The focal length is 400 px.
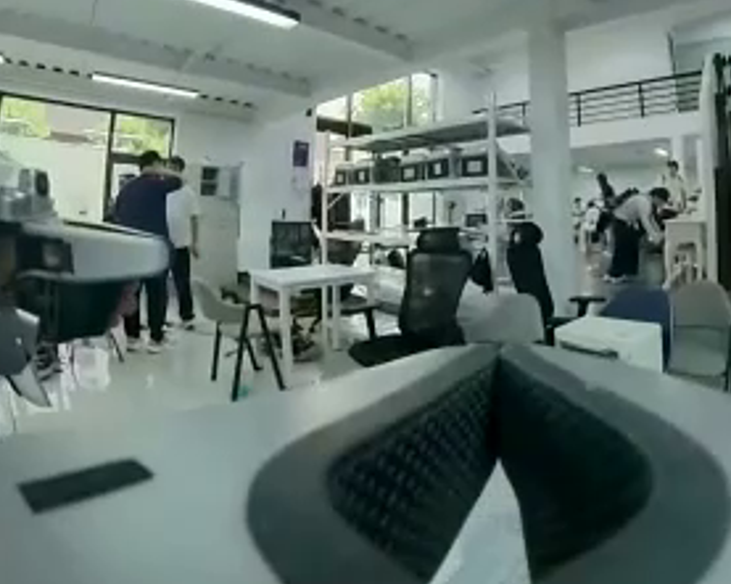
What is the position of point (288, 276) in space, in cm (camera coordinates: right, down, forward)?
(-56.5, -10.7, 313.0)

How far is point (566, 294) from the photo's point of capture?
8.341 ft

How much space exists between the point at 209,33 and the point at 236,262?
3439 millimetres

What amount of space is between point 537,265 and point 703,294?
1029 millimetres

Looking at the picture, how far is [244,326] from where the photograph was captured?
107.33 inches

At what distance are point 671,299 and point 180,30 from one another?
4.362 m

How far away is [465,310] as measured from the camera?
7.727 feet

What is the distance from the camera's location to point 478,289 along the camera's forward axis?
2434mm

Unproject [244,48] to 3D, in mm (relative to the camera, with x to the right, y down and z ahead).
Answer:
(-1380, -2312, 3660)

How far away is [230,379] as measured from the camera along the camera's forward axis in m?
3.137

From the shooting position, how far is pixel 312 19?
271.4 cm

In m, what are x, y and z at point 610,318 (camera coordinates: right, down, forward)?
(1.139, 0.192, 1.719)

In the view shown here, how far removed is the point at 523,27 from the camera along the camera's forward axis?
2301 mm

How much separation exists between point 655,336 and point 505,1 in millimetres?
2568

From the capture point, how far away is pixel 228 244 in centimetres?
606.1

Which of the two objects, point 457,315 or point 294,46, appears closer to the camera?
point 457,315

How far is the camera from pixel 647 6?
63.03 inches

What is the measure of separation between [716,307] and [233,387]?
9.408 feet

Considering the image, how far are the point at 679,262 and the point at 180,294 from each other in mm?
5077
